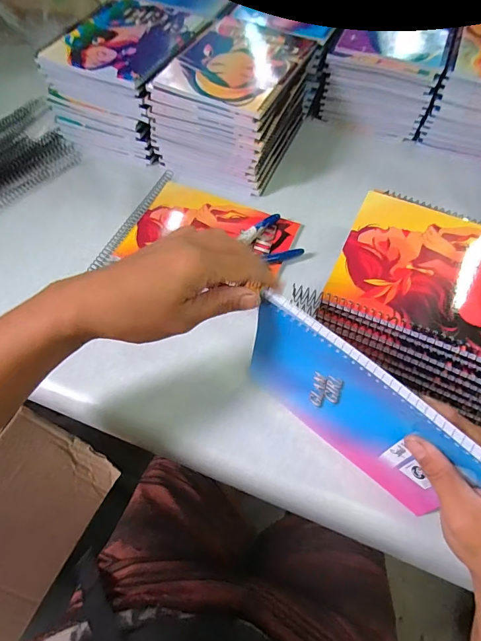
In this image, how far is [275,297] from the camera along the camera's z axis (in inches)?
10.74

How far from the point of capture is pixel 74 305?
231 millimetres

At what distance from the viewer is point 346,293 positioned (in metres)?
0.324

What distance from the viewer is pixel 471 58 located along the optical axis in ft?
1.665

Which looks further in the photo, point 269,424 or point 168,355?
point 168,355

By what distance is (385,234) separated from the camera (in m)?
0.361

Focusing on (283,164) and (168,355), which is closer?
(168,355)

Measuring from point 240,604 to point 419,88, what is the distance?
26.27 inches

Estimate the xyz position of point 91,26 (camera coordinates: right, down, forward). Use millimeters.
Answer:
(-210, -414, 535)

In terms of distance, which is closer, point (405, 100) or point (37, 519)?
point (37, 519)

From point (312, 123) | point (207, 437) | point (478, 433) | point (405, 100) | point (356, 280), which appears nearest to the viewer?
point (478, 433)

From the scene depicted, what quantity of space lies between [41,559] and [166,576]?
0.206 meters

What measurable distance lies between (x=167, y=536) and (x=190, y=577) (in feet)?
0.172

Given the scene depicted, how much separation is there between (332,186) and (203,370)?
13.40 inches

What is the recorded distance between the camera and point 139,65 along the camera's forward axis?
1.585ft

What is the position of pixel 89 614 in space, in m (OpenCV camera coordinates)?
(-0.147, 0.286, 0.369)

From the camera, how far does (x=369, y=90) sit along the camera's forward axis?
1.823 feet

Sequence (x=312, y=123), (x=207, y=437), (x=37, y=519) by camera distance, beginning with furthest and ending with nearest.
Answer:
(x=312, y=123)
(x=37, y=519)
(x=207, y=437)

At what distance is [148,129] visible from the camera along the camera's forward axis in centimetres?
52.1

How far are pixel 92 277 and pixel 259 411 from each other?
0.691ft

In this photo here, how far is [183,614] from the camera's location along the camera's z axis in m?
0.374

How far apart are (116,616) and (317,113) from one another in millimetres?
713

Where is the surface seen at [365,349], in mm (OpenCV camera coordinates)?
(115, 27, 349)
